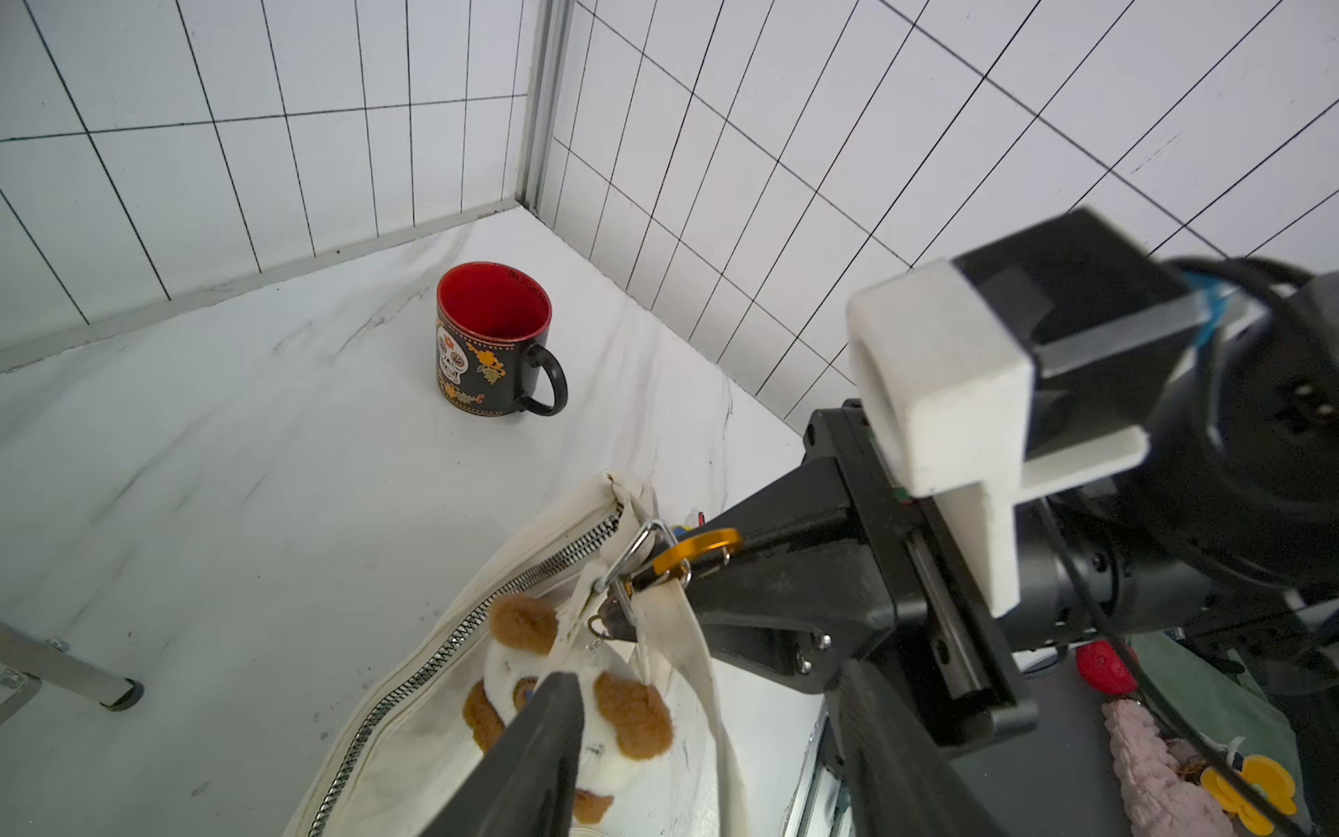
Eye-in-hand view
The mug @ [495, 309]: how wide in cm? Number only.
10
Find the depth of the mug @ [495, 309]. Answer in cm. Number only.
49
